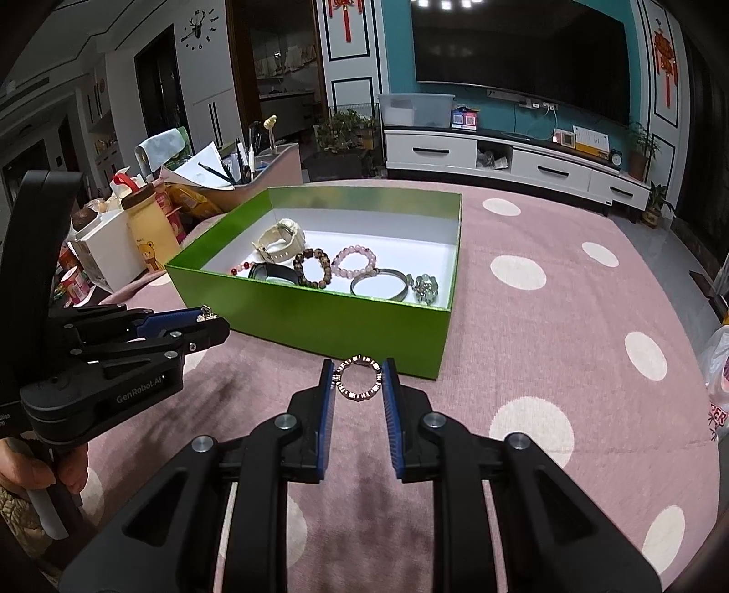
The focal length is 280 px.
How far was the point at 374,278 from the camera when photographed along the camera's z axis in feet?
1.01

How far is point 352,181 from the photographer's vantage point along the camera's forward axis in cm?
55.9

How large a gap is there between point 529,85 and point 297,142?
9.685 feet

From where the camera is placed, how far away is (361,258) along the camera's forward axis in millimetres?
341

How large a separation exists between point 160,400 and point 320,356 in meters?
0.15

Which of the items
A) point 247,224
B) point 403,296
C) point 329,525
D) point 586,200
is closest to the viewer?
point 329,525

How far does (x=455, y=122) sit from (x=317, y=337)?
185.9 centimetres

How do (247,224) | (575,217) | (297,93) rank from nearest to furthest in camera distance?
(247,224) → (575,217) → (297,93)

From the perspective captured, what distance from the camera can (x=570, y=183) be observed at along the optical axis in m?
1.38

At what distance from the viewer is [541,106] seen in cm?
133.0

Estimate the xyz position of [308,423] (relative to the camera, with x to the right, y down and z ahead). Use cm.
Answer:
(-1.6, 3.9, 7.9)

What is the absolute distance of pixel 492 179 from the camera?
1620mm

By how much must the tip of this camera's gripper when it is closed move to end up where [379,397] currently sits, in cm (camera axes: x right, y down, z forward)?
(1.3, 3.9, 7.3)

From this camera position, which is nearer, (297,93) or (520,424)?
(520,424)

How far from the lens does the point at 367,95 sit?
171.5 centimetres

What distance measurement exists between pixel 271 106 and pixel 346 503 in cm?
348.7

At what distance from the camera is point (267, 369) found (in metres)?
0.23

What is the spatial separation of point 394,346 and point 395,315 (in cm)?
3.1

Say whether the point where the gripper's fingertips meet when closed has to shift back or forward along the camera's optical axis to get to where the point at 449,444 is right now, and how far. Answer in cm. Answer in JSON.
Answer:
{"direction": "back", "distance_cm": 6.4}

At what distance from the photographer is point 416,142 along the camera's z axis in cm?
160.1

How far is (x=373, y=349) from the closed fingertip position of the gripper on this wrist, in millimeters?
75

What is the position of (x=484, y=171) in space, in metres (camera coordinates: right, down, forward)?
(0.811, -0.818, 1.589)

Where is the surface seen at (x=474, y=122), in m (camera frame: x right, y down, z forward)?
(0.747, -1.141, 1.472)

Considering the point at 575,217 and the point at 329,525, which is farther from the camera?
the point at 575,217

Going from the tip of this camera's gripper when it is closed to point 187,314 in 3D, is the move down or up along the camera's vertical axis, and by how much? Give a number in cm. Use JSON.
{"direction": "up", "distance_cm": 2.3}

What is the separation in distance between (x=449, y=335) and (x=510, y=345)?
5.8cm

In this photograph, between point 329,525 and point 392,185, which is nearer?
point 329,525
